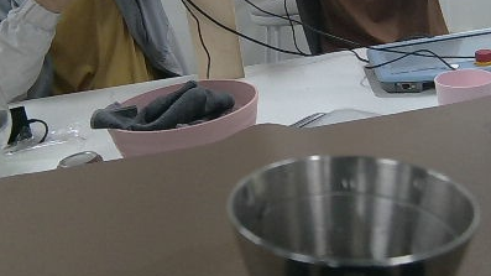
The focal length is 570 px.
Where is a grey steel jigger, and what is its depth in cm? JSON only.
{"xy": [317, 270], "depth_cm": 16.3}
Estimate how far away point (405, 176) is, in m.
0.225
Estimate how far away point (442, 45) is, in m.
1.093
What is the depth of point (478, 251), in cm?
35.0
